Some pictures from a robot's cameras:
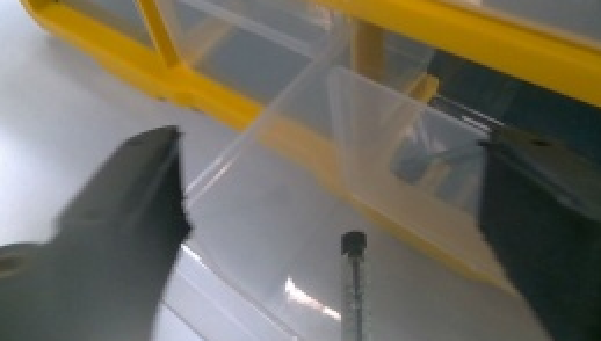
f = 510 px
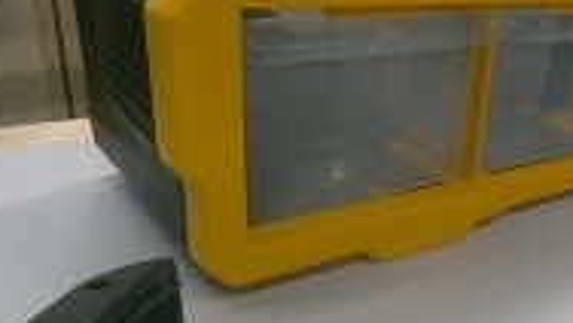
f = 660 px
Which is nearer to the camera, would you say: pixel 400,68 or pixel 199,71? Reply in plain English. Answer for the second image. Pixel 400,68 and pixel 199,71 differ in depth, and the closer of them is pixel 199,71.
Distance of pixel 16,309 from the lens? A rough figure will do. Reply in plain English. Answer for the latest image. The z-distance from the camera to pixel 16,309 is 261 millimetres.
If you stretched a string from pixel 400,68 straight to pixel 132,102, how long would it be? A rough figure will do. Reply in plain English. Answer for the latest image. As the crow flies, pixel 400,68 to pixel 132,102 is 109 millimetres.
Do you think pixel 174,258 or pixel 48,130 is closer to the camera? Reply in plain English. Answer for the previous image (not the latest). Of pixel 174,258 and pixel 48,130, the lower depth value goes to pixel 174,258.
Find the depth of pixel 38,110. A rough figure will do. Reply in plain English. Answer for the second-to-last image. The camera is separated from pixel 38,110 by 297 millimetres.
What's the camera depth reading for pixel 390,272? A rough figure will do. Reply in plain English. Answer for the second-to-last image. Pixel 390,272 has a depth from the camera of 216 millimetres.
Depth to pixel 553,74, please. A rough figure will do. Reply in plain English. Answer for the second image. The camera is separated from pixel 553,74 by 325 millimetres.
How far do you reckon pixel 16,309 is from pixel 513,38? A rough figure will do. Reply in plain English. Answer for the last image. The distance separating pixel 16,309 and pixel 513,38 is roughly 227 millimetres.
